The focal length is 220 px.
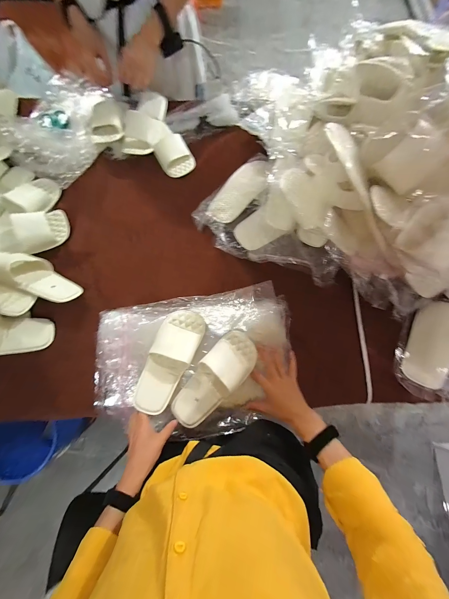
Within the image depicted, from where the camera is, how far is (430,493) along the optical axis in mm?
1169

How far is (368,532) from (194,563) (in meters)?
0.240

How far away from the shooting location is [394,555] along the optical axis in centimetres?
25.9

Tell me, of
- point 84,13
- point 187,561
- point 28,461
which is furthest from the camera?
point 28,461

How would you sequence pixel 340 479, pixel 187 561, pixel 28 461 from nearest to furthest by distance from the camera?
pixel 187 561, pixel 340 479, pixel 28 461

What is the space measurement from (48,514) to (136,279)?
50.79 inches

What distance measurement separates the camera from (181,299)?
1.841 ft

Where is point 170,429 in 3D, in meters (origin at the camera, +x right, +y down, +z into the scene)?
(-0.114, 0.275, 0.474)

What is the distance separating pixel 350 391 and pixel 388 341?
0.151m

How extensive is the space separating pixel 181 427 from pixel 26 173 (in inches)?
34.42

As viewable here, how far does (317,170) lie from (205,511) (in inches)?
25.05

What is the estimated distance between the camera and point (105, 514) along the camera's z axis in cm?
36.7

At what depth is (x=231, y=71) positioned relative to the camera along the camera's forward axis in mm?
2016

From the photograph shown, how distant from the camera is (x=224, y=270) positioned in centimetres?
62.6

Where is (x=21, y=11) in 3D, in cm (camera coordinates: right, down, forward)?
(-82.0, -116.1, 90.8)

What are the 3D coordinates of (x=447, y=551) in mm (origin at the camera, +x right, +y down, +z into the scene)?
(1081, 1220, 1089)

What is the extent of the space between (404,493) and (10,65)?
2646mm

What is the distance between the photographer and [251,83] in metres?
0.713

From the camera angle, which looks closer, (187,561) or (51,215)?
(187,561)

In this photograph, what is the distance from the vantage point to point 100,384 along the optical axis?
1.704 feet

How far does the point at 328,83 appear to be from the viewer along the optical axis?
603 millimetres

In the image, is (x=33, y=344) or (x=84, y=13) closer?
(x=33, y=344)

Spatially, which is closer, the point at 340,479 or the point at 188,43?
the point at 340,479
